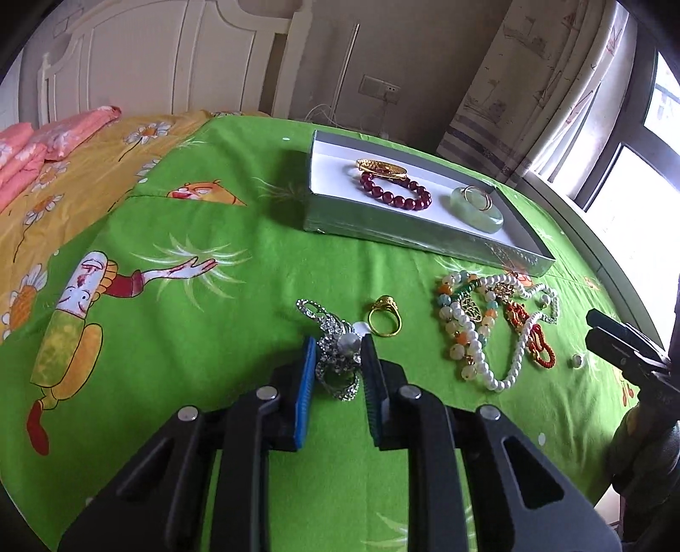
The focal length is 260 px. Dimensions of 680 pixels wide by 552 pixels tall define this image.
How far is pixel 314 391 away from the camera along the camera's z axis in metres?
0.119

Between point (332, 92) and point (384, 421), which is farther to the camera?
point (332, 92)

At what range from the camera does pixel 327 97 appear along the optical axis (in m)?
0.881

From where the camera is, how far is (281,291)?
154mm

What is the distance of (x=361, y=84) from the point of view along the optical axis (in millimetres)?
851

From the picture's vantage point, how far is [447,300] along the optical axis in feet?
0.574

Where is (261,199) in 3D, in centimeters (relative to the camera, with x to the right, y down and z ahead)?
(-6.6, -6.8, 20.8)

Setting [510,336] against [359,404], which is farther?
[510,336]

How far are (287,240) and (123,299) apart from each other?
4.71 inches

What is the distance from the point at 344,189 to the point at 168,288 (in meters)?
0.183

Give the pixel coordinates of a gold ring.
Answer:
[383,317]

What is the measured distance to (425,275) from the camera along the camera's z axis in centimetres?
19.6

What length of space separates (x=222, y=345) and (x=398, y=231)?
147 mm

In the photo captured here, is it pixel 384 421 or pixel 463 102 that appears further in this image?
pixel 463 102

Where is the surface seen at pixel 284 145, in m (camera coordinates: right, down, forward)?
(-0.071, -0.174, 0.303)

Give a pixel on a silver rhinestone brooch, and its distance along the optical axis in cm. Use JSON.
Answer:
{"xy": [336, 353], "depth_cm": 12.5}

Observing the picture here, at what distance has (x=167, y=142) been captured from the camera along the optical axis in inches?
23.77

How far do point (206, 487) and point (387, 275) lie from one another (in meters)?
0.165

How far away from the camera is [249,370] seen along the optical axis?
4.61 inches
